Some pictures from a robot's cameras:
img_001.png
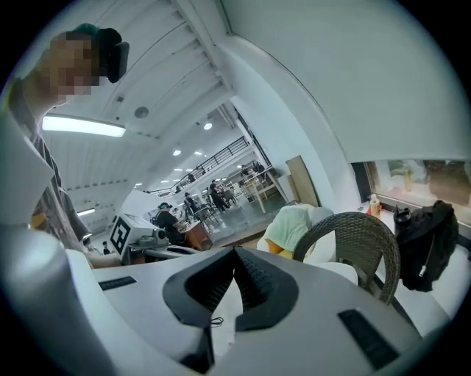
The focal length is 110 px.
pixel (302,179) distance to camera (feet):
4
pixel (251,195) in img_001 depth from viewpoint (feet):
12
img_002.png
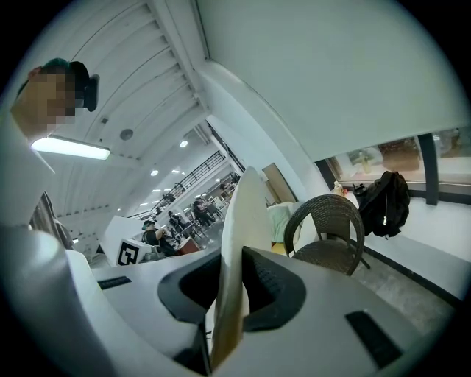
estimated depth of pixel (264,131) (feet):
3
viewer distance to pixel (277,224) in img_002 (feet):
4
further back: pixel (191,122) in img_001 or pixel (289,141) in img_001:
pixel (191,122) in img_001
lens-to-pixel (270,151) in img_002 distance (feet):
4
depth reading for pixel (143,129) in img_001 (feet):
5
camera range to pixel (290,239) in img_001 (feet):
3
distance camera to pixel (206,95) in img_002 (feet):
5
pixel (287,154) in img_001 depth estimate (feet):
5
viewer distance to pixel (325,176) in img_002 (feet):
3
